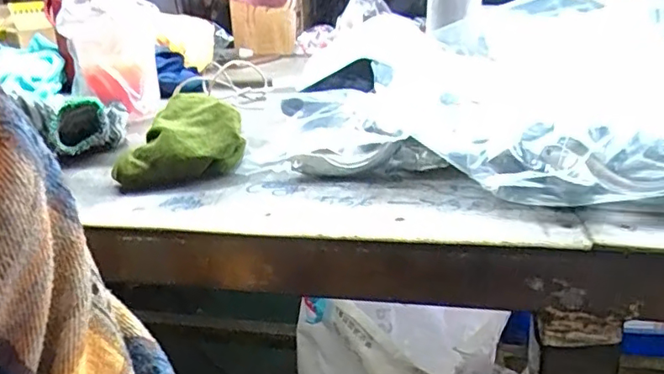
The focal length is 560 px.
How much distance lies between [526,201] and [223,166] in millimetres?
266

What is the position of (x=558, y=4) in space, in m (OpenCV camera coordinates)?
(0.206, -0.166, 0.517)

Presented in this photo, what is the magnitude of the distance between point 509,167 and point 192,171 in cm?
26.7

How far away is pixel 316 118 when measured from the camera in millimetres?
561

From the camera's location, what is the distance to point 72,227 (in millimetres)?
239

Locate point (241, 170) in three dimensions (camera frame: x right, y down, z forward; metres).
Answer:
(-0.087, -0.016, 0.532)

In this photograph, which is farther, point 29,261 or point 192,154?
point 192,154

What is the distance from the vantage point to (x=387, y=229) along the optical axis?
0.405 metres

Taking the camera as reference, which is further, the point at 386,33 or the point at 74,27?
the point at 386,33

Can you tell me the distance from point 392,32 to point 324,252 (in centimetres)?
65.5

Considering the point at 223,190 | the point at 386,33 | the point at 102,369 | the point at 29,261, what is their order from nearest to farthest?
the point at 29,261 < the point at 102,369 < the point at 223,190 < the point at 386,33

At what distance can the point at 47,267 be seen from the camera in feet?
0.722

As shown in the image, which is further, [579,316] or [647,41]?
[647,41]

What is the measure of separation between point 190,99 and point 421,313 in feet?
2.044

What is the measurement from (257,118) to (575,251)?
52.5 centimetres

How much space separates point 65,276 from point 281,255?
0.639 ft

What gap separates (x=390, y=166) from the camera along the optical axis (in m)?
0.517

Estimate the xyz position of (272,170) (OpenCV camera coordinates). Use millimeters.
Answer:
(-56, -16, 520)

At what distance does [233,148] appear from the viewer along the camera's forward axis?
0.512m

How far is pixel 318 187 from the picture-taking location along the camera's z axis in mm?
485

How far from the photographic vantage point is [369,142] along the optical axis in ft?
1.686

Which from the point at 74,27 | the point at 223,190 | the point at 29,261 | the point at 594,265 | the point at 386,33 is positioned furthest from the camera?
the point at 386,33

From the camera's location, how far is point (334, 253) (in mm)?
404
